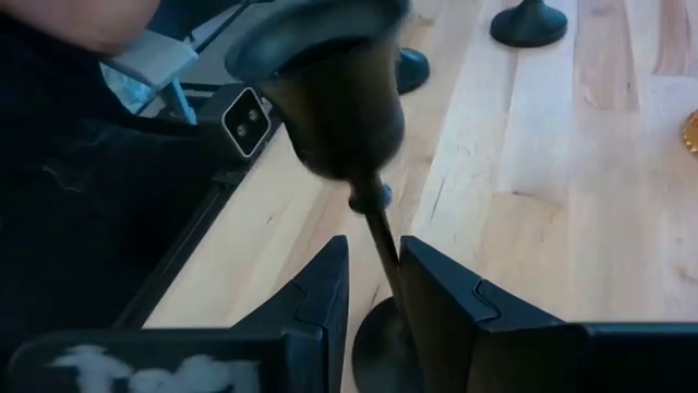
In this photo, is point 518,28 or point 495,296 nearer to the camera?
point 495,296

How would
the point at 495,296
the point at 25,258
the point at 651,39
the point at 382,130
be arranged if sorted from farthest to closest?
the point at 25,258 > the point at 651,39 > the point at 382,130 > the point at 495,296

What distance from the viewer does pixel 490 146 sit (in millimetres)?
262

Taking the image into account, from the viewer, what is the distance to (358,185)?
3.82 inches

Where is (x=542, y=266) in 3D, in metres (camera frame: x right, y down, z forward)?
(0.111, 0.041, 0.200)

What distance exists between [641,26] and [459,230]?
10.93 inches

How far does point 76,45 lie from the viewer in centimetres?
59.8

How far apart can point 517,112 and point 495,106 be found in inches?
0.70

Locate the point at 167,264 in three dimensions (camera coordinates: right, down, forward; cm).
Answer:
(-12.6, 4.9, 24.8)

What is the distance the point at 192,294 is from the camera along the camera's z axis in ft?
0.76

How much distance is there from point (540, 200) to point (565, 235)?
0.03 metres

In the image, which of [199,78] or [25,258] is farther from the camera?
[199,78]

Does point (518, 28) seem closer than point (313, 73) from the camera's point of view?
No

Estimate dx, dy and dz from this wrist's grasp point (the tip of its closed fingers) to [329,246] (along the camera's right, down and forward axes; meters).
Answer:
(-0.015, -0.004, -0.012)

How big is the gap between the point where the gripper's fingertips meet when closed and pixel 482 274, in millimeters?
120

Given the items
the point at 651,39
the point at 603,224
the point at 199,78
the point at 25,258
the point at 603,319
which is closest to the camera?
the point at 603,319

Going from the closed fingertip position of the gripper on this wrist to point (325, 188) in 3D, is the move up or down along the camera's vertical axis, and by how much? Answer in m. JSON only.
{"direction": "up", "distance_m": 0.023}

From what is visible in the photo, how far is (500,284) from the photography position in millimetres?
199

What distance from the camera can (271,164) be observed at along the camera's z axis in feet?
0.96

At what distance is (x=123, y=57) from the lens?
0.62m

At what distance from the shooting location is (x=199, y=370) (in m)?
0.03

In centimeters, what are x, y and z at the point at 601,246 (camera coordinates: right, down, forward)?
(14.6, 3.0, 20.1)

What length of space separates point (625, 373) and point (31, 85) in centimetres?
73.6

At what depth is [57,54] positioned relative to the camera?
0.60m

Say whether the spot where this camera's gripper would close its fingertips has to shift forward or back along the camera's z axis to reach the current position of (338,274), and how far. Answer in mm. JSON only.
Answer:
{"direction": "back", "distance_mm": 31}

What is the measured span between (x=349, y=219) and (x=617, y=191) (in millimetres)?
171

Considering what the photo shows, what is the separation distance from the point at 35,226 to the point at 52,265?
0.06 m
